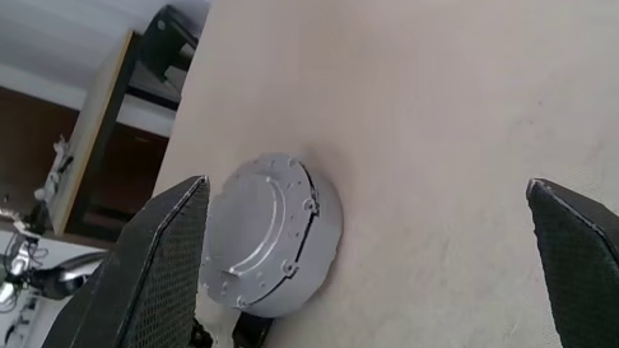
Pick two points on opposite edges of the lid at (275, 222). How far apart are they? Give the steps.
Real size ≈ 9.7 cm
Opposite edges: (251, 313), (293, 156)
Apparent size = √((293 - 251)² + (313 - 156)²) = 163 px
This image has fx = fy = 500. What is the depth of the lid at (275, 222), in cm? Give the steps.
Depth = focal length × real size / apparent size = 500 × 9.7 / 163 = 29.8 cm
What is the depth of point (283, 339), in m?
0.31
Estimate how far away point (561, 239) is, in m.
0.09
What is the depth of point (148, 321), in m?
0.07
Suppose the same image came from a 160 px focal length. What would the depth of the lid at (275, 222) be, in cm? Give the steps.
Depth = focal length × real size / apparent size = 160 × 9.7 / 163 = 9.5 cm
